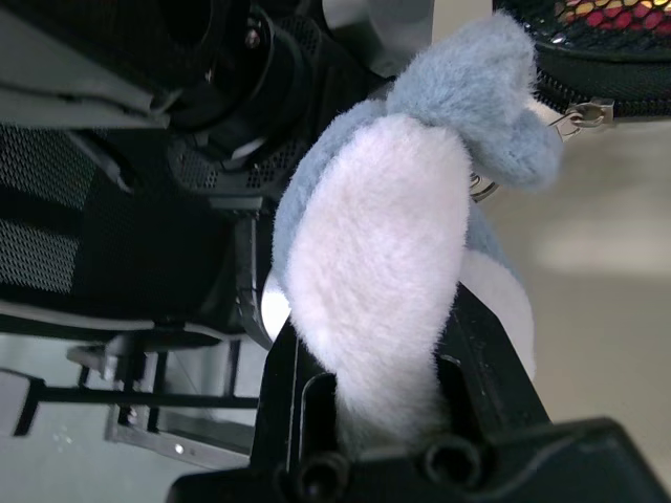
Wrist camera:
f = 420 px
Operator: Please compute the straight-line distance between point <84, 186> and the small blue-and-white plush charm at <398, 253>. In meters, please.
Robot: About 0.582m, straight-line.
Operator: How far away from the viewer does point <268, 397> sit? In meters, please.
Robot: Around 0.066m.
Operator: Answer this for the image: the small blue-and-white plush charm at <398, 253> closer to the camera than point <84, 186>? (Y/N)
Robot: Y.
